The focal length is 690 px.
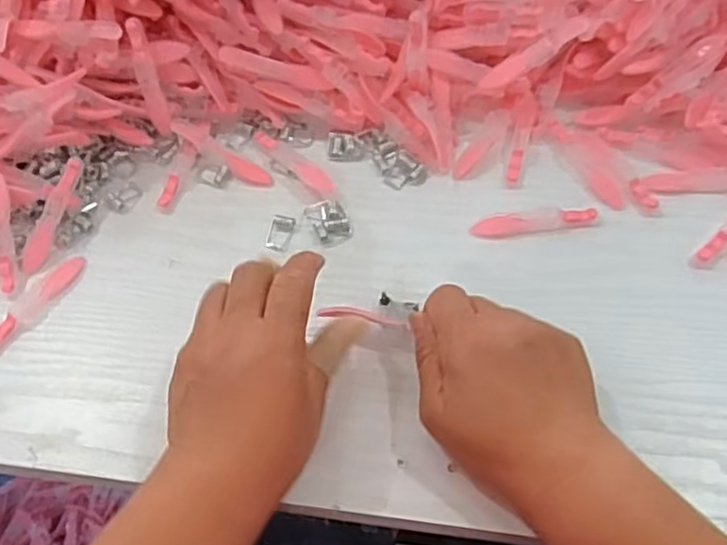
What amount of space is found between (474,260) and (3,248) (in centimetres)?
29.8

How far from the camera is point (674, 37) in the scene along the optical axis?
1.516 ft

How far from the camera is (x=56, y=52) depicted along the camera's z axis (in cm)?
45.5

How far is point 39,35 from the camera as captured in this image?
44.3 cm

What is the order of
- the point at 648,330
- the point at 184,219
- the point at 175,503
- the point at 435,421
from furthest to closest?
the point at 184,219, the point at 648,330, the point at 435,421, the point at 175,503

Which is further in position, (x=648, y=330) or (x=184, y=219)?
(x=184, y=219)

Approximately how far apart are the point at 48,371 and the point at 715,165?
0.433 meters

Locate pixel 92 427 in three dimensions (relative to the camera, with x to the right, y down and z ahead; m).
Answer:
(-0.152, 0.087, 0.382)

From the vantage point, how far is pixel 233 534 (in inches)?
12.23

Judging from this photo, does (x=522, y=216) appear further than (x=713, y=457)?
Yes

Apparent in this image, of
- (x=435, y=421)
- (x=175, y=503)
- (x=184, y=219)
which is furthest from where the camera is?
(x=184, y=219)

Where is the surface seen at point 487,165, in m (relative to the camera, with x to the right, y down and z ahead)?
(0.084, -0.072, 0.472)

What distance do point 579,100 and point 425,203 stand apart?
14.2cm

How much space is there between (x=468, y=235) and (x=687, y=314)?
134mm

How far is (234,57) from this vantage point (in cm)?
45.9

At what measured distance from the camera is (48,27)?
438 mm

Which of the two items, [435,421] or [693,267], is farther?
[693,267]

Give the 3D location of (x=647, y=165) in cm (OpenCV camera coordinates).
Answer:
(18.3, -6.9, 45.7)

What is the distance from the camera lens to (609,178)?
1.501 ft

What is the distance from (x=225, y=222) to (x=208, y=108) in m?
0.089

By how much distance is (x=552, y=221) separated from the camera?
44.1cm

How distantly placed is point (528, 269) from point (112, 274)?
0.858 feet

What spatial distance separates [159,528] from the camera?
0.300 m
